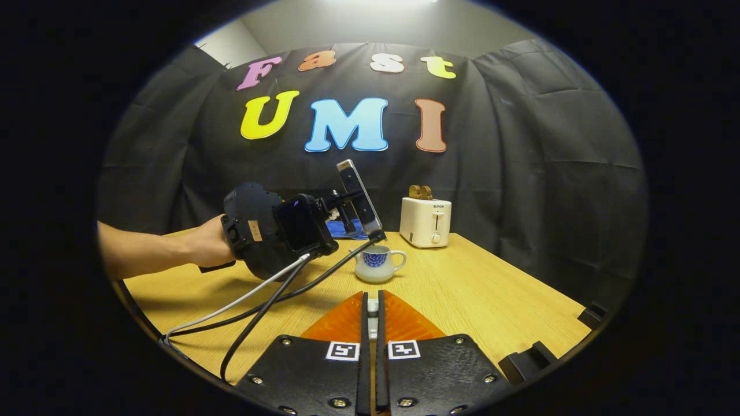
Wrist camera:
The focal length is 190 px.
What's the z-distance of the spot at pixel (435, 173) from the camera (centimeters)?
76.6 cm
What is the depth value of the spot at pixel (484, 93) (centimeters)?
65.6 cm
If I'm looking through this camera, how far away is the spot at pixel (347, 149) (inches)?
28.5 in
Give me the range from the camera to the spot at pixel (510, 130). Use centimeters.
59.3 cm
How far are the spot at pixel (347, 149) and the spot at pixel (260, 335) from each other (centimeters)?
74.3 cm
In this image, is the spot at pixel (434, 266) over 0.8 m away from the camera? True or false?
False
